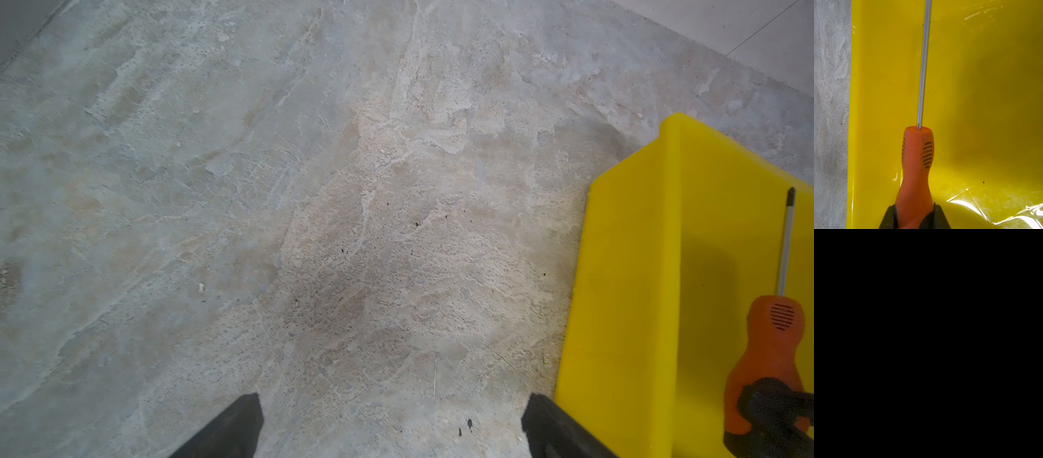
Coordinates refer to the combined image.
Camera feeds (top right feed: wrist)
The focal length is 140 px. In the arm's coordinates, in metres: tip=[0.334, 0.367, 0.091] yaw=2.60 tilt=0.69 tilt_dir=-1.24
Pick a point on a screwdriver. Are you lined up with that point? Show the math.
Screwdriver: at (915, 168)
Spot straight below the gripper: (948, 178)
Error right in the picture: about 0.010 m (measured in the arm's xy plane; from this camera angle, the point appears left of the landing spot)
Error up in the picture: about 0.033 m
Picture right, in the arm's axes = (cos(yaw), sin(yaw)) = (cos(2.60), sin(2.60)) = (-0.857, 0.516)
Picture up, in the arm's axes = (-sin(yaw), cos(yaw)) = (-0.516, -0.857)
Move = error right * picture right + error up * picture up = 0.010 * (-0.857, 0.516) + 0.033 * (-0.516, -0.857) = (-0.026, -0.023) m
Goal = tip + move = (0.334, 0.367) + (-0.026, -0.023) = (0.308, 0.344) m
Length of the move = sqrt((-0.026)^2 + (-0.023)^2) = 0.035 m
Lined up (within 0.02 m)? 0.035 >= 0.02, so no
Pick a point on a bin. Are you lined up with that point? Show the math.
Bin: at (1025, 86)
Spot straight below the gripper: (948, 178)
Error right in the picture: about 0.064 m
Error up in the picture: about 0.083 m
Picture right, in the arm's axes = (cos(yaw), sin(yaw)) = (cos(2.60), sin(2.60)) = (-0.857, 0.516)
Picture up, in the arm's axes = (-sin(yaw), cos(yaw)) = (-0.516, -0.857)
Move = error right * picture right + error up * picture up = 0.064 * (-0.857, 0.516) + 0.083 * (-0.516, -0.857) = (-0.098, -0.038) m
Goal = tip + move = (0.334, 0.367) + (-0.098, -0.038) = (0.236, 0.329) m
Length of the move = sqrt((-0.098)^2 + (-0.038)^2) = 0.105 m
Lined up (within 0.02 m)? 0.105 >= 0.02, so no
